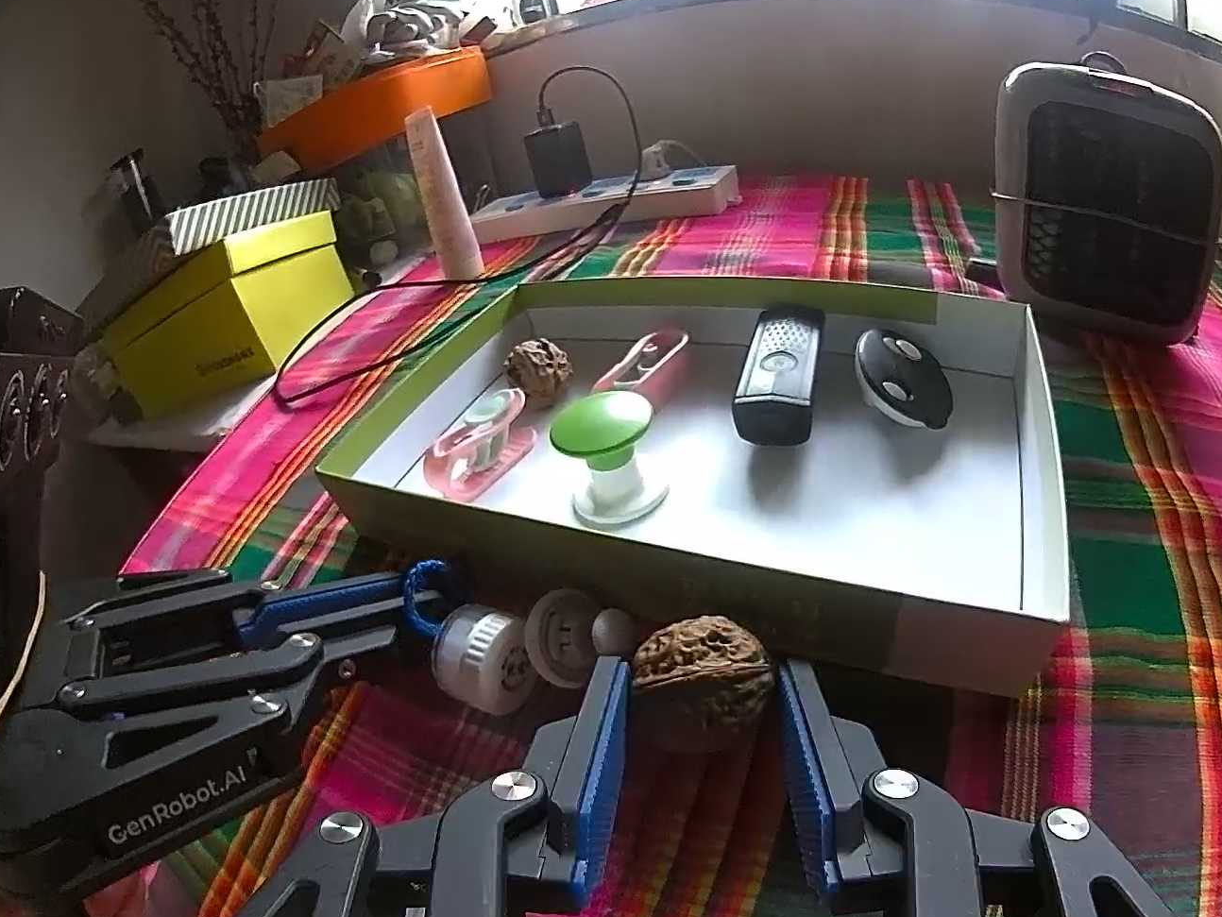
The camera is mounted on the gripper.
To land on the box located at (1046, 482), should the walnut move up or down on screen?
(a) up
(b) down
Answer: (a) up
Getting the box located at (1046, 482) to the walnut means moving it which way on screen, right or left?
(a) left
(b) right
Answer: (a) left
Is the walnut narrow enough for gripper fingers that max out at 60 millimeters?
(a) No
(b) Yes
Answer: (b) Yes
